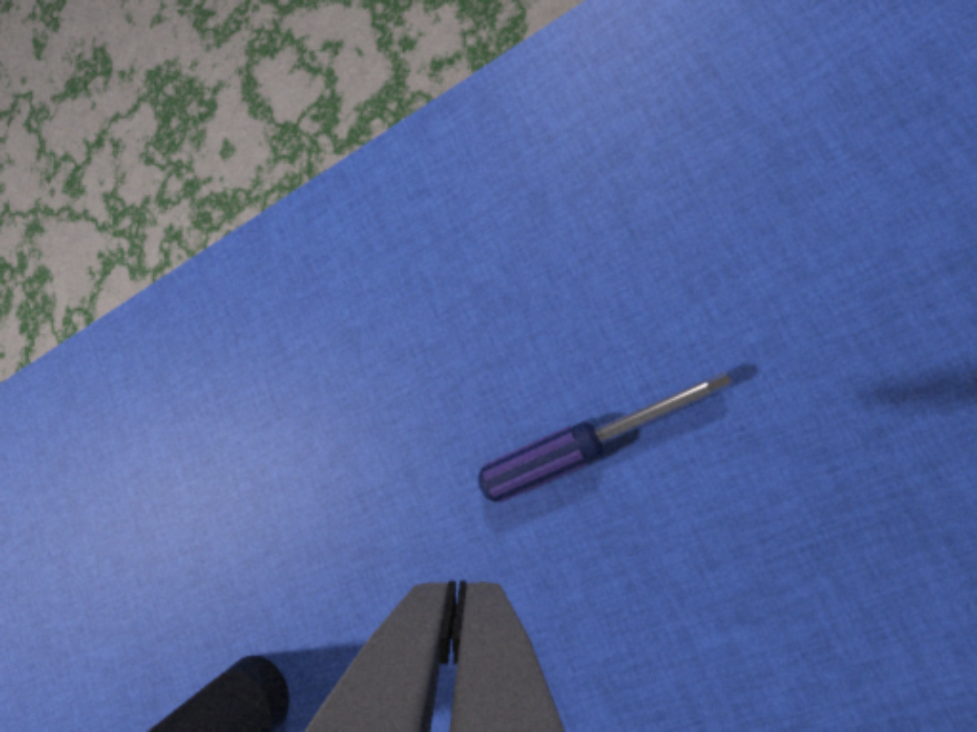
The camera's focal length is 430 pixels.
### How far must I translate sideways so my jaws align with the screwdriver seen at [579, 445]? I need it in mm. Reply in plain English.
To line the gripper up with the screwdriver seen at [579, 445], it needs to move 48 mm to the right.

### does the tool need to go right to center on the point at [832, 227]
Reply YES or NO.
YES

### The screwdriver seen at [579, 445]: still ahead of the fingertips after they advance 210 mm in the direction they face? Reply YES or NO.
NO

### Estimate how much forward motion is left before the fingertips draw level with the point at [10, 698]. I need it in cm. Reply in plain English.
The forward distance from the fingertips along the gripper's pointing direction to the point at [10, 698] is 17.7 cm.

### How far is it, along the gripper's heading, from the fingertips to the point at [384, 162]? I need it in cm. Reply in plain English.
The fingertips would draw even with the point at [384, 162] after a forward move of 16.3 cm.

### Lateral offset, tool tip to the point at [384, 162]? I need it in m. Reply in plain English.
The left/right displacement of the point at [384, 162] relative to the tool tip is 0.056 m to the left.

